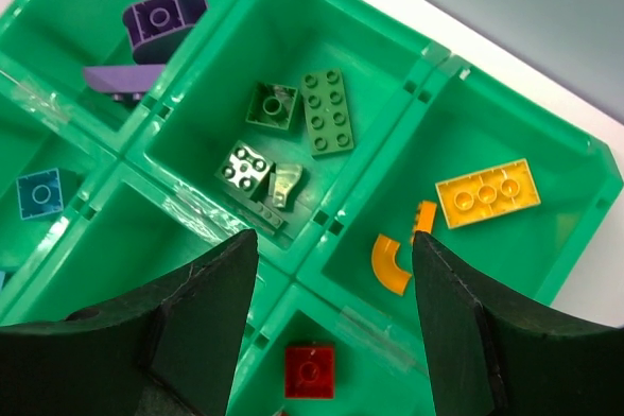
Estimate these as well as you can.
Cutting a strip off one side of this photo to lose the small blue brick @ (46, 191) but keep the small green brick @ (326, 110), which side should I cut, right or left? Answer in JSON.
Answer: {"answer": "left"}
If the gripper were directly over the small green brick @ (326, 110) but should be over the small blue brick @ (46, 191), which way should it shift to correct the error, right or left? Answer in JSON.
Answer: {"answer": "left"}
